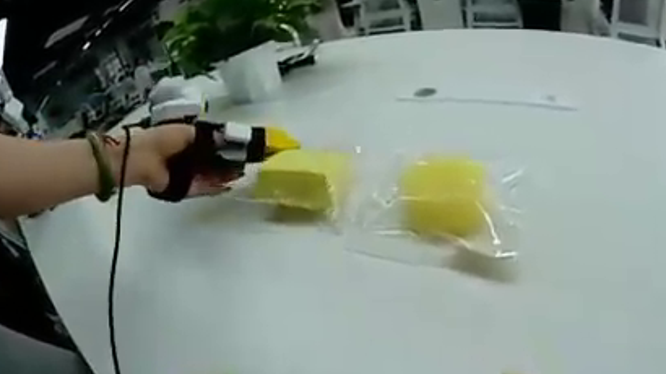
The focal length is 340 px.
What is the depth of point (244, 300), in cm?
29.3
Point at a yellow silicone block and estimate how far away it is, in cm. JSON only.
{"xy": [442, 187], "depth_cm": 28.5}
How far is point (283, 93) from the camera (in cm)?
75.4
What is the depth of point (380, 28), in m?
2.995
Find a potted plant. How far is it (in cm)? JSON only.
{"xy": [229, 33], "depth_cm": 61.9}
